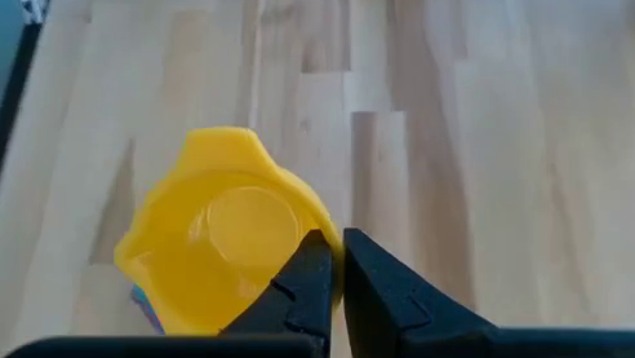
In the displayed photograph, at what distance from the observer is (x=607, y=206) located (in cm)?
31.7

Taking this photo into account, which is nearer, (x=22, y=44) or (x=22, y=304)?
(x=22, y=304)

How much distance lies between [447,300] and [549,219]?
0.290 meters

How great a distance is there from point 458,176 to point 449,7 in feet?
0.533

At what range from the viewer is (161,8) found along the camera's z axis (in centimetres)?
41.1

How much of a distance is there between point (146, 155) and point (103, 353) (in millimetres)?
355

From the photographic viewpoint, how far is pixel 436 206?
327 mm

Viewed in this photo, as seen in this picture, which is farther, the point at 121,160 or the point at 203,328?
the point at 121,160

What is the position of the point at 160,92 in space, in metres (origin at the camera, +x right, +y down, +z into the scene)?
(-0.146, -0.080, 0.380)

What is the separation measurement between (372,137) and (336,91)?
0.177ft

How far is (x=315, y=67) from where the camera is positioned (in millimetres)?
375

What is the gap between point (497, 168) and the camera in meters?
0.333

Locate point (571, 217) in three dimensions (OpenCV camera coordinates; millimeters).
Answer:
(187, 29, 316)

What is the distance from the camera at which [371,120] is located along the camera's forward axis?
354 millimetres

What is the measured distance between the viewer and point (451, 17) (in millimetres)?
380

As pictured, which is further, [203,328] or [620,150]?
[620,150]

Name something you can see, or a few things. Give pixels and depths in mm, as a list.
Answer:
- bowl [220,246]: 118 mm

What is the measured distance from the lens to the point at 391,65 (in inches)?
14.54
